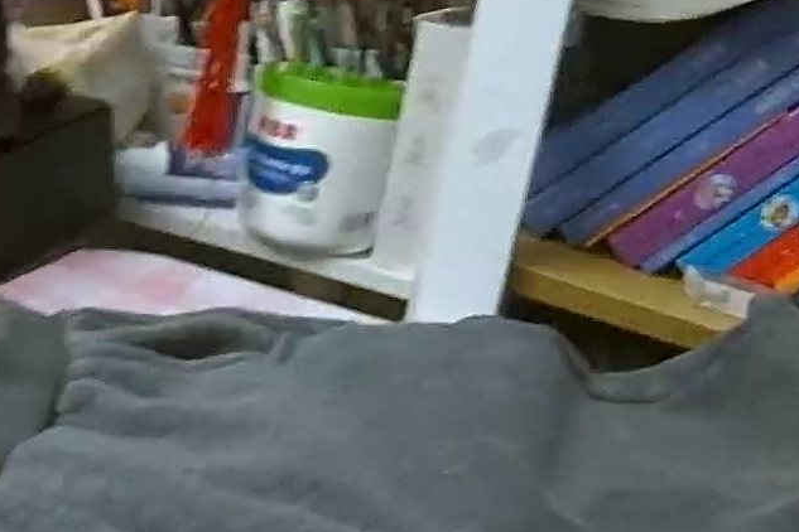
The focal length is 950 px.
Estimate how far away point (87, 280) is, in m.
0.43
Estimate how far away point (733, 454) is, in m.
0.37
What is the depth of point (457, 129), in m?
0.42
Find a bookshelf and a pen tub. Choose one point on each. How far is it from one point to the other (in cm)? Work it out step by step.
Bookshelf: at (563, 277), depth ≈ 46.0 cm
Pen tub: at (325, 130), depth ≈ 49.9 cm
Gap in the image plane ≈ 14.7 cm
Depth gap = 49.9 - 46.0 = 3.9 cm
Total distance = sqrt(gap in the image plane^2 + depth gap^2) = sqrt(14.7^2 + 3.9^2) = 15.2 cm
